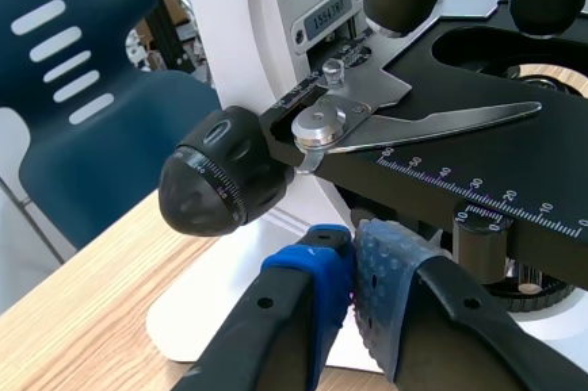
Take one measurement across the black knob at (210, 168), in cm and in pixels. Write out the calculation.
Physical span: about 4.9 cm
Edges: (188, 134), (247, 223)
Span in the image = sqrt((247 - 188)^2 + (223 - 134)^2) = 107 px
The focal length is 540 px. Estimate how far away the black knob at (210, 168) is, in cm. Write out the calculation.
Distance = focal length * physical span / span in the image = 540 * 4.9 / 107 = 24.7 cm
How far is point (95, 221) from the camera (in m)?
1.045
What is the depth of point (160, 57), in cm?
178.5
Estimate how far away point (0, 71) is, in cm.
98.0
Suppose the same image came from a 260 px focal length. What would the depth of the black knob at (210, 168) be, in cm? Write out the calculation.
Distance = focal length * physical span / span in the image = 260 * 4.9 / 107 = 11.9 cm
